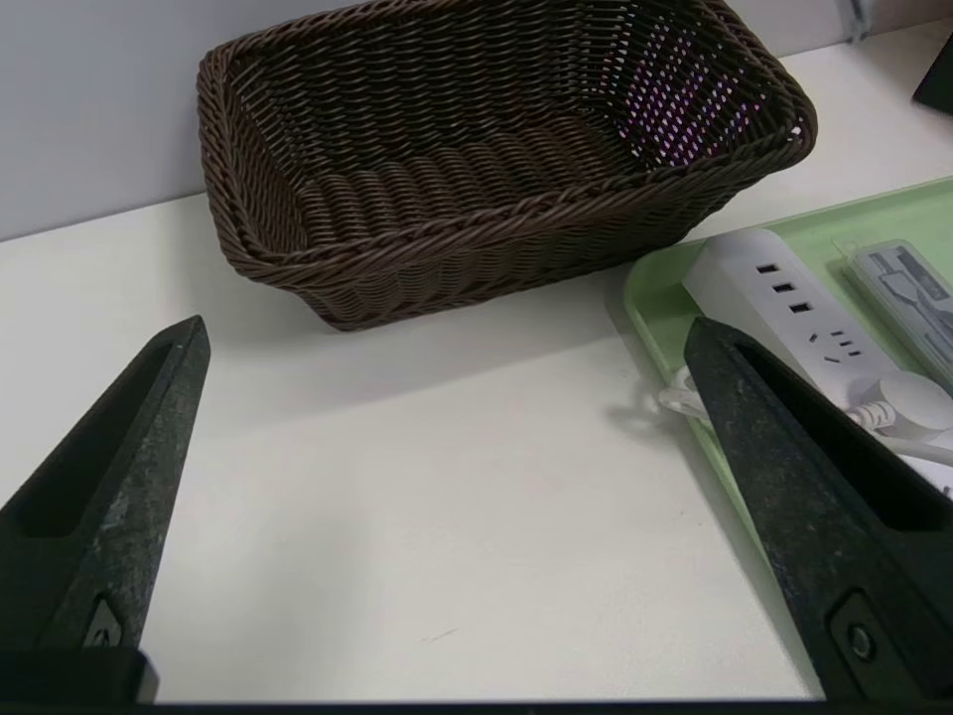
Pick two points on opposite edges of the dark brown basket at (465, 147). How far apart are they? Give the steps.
Actual size ≈ 29.7 cm
Edges: (209, 200), (784, 70)
Apparent size = √((784 - 209)² + (200 - 70)²) = 590 px
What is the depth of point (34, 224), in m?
0.463
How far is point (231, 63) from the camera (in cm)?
37.7
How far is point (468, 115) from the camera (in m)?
0.444
